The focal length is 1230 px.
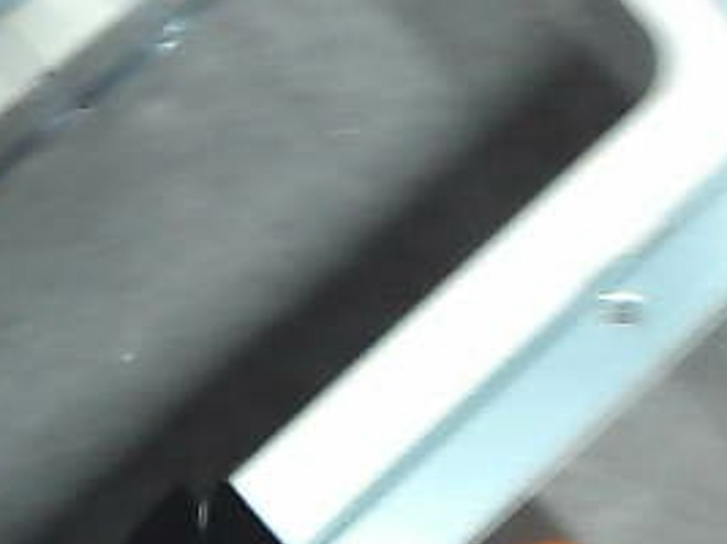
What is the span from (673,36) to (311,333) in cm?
11.5

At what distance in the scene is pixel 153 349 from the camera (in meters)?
0.293

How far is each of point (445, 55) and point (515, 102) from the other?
0.021 meters

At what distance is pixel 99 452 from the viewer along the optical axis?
0.947 ft

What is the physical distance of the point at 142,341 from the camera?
0.959 feet

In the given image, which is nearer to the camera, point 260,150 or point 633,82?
point 260,150

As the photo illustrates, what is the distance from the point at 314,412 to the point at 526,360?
0.049 metres

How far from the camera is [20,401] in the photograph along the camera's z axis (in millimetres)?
285

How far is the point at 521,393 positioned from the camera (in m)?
0.286

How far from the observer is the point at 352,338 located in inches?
11.94

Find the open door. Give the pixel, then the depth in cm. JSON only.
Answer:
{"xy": [676, 191], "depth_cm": 30.0}

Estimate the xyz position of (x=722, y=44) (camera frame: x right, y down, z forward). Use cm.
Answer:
(8.6, -5.6, 31.3)

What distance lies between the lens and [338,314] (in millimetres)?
303

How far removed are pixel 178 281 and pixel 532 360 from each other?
0.276 feet

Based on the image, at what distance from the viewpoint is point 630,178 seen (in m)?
0.300

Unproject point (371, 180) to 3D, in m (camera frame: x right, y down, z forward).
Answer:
(0.002, -0.023, 0.307)

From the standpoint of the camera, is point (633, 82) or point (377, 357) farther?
point (633, 82)

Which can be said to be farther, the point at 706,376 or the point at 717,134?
the point at 706,376
